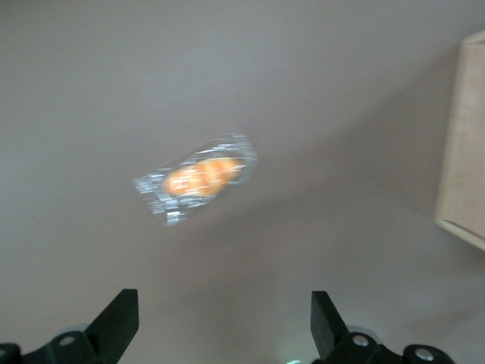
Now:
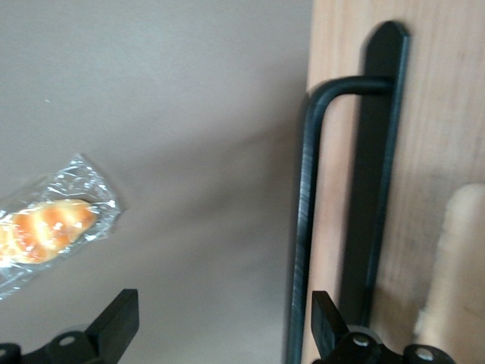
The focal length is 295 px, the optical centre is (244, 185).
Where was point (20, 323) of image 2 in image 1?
[188, 240]
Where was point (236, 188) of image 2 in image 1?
[334, 151]
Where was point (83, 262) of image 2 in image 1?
[230, 200]
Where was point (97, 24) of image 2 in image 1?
[253, 45]
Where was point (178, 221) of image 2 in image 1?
[293, 174]
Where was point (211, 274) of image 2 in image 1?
[314, 216]
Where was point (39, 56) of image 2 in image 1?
[218, 66]
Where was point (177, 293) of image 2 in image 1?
[289, 229]
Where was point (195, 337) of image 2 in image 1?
[299, 266]
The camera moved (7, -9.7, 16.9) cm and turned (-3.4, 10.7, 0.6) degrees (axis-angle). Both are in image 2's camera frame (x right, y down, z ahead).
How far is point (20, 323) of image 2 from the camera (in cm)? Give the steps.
Same point in image 1: (188, 240)
Lens distortion: small
Corrected for the turn = (188, 240) rotated by (3.4, -10.7, -0.6) degrees = (129, 225)
Disparity in x = 129 − 20 = 109 px
Pixels from centre = 129 − 244 = -115 px
Depth = (focal length × move right − pixels from centre × move ahead) / disparity = (295 × 7 − (-115) × 16.9) / 109 = (2065 − (-1943.5)) / 109 = 4008.5 / 109 = 36.8 cm
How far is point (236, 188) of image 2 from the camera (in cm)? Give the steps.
Same point in image 1: (334, 151)
Lens distortion: small
Corrected for the turn = (334, 151) rotated by (3.4, -10.7, -0.6) degrees = (276, 134)
Disparity in y = 134 − 188 = -54 px
Pixels from centre = 134 − 185 = -51 px
Depth = (focal length × move down − pixels from centre × move ahead) / disparity = (295 × (-9.7) − (-51) × 16.9) / (-54) = (-2861.5 − (-861.9)) / (-54) = -1999.6 / (-54) = 37.0 cm
